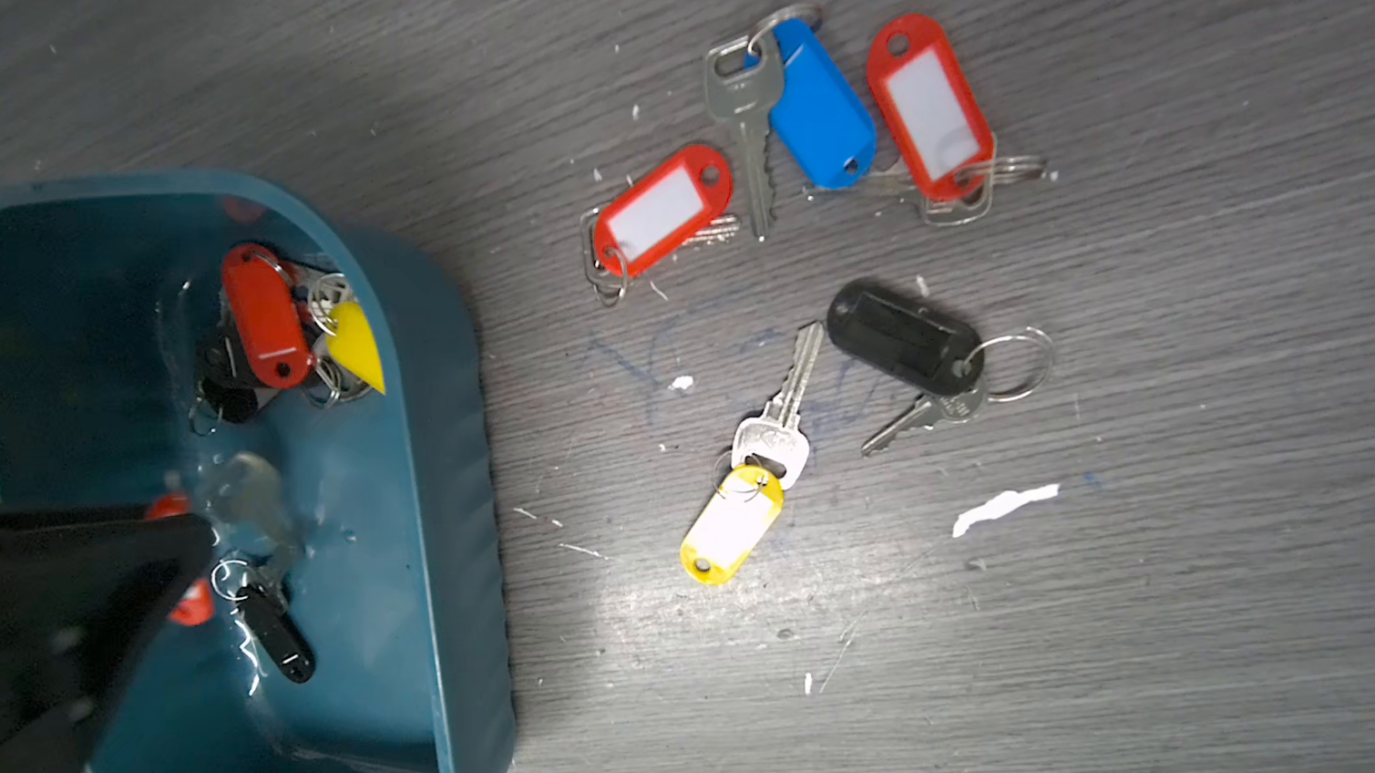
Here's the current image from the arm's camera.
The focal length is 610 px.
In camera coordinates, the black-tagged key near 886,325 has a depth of 190 millimetres.
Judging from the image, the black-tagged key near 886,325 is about 49 millimetres long.
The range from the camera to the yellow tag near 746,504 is 214 millimetres.
